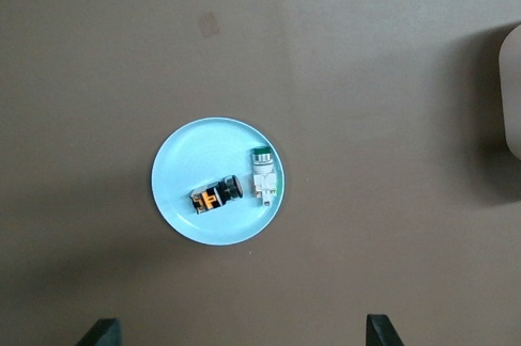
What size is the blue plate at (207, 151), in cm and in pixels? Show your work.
Actual size ≈ 18.5 cm
Edge pixels: (152, 181), (284, 181)
Size in pixels = 284 − 152 = 132 px
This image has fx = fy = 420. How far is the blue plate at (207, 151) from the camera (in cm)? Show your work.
Depth = focal length × actual size ÷ size in pixels = 420 × 18.5 ÷ 132 = 58.9 cm
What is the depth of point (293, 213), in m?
0.61
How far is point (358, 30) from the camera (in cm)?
56.1
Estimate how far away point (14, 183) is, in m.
0.59
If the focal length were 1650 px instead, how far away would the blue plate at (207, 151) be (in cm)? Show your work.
Depth = focal length × actual size ÷ size in pixels = 1650 × 18.5 ÷ 132 = 231.2 cm
